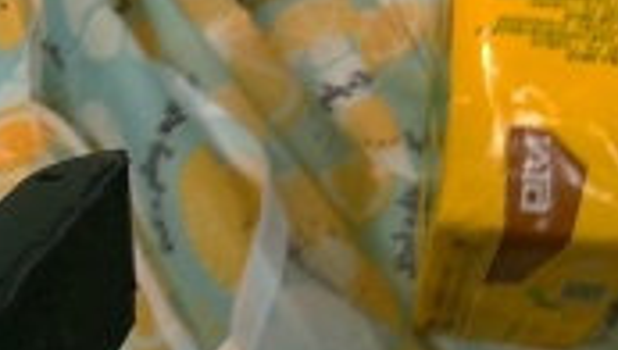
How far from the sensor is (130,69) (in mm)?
163

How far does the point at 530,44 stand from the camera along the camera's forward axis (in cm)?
15.1

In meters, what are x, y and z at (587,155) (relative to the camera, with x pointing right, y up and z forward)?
(0.051, 0.004, 0.140)

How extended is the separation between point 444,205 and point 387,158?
0.246 ft

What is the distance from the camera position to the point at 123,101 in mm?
161

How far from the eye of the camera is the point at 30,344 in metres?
0.072

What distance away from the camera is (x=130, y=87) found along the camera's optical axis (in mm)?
161

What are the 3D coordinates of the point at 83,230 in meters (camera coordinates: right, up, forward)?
(-0.024, -0.006, 0.083)

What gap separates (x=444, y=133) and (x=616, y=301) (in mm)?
54

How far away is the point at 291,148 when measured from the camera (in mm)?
184

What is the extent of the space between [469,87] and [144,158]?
0.066 meters

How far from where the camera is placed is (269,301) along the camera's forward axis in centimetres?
13.9

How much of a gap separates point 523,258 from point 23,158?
5.35 inches

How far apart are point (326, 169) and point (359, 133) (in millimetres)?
28

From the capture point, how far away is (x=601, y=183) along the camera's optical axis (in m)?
0.137

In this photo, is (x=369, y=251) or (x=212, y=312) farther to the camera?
(x=369, y=251)

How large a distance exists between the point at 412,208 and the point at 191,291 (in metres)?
0.071

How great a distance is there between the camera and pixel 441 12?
0.188m

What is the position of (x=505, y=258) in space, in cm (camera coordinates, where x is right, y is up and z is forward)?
(3.7, -1.6, 14.5)
